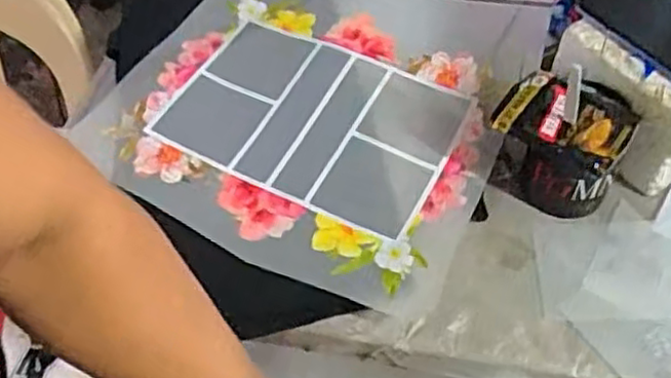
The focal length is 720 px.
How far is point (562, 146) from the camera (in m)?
0.578
